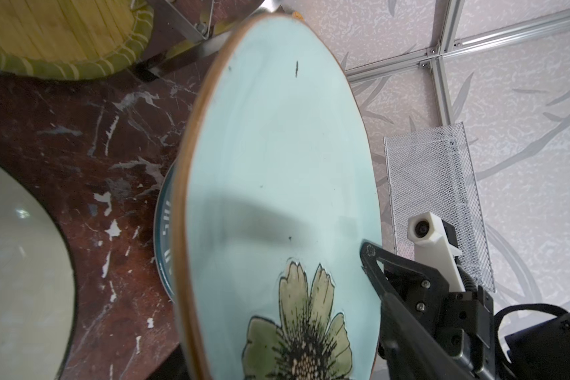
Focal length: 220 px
Determine the axial distance between the fingertips and the pale teal plate seen at (277, 212). Round it.

Roughly 2 centimeters.

Work out how much the end effector should move sideways and vertically to point at the pale teal plate seen at (277, 212). Round it.

Just 1 centimeter left and 3 centimeters up.

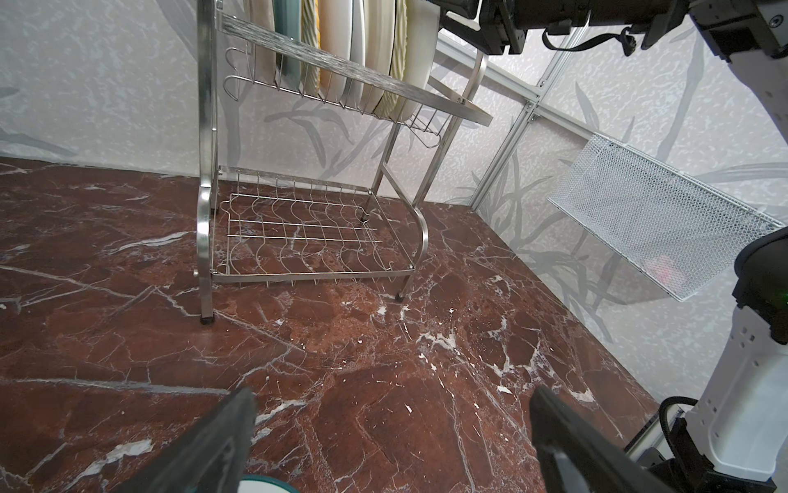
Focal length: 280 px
Determine the axial distance between the fingertips and the plate seen at (376, 43). Round it.

Roughly 27 centimeters.

Work out how much the end effector should move sideways and vertically to point at the plate seen at (376, 43). Round it.

Just 1 centimeter left and 13 centimeters up.

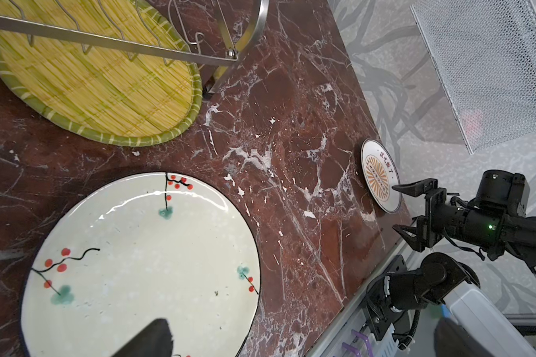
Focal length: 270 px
Determine the axial distance between the fingertips and the dish rack seen at (231, 60). Round it.

Roughly 26 centimeters.

Work out how much the end effector should move sideways and vertically to point at the dish rack seen at (231, 60). Round it.

Just 7 centimeters left and 7 centimeters up.

